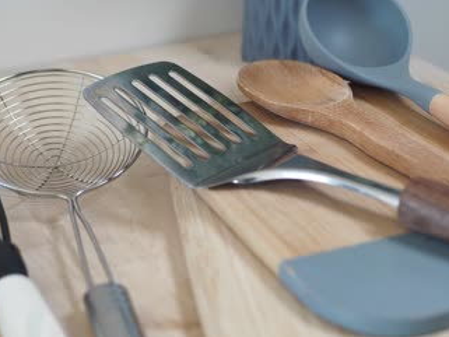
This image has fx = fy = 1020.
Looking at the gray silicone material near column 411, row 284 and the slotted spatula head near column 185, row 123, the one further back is the slotted spatula head.
